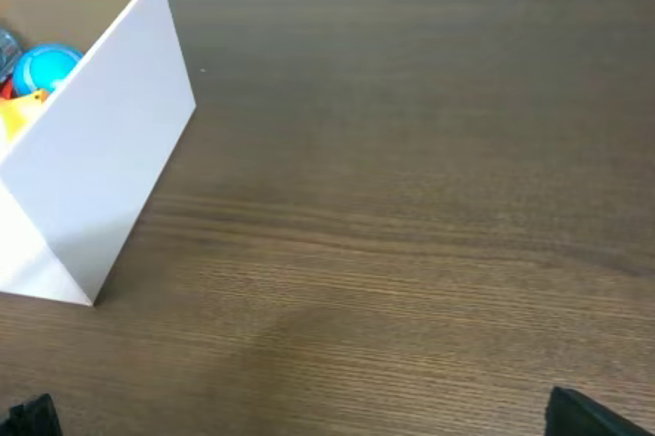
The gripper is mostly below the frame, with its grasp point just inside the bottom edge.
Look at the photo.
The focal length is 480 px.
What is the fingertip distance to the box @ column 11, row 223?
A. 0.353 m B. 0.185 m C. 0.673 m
B
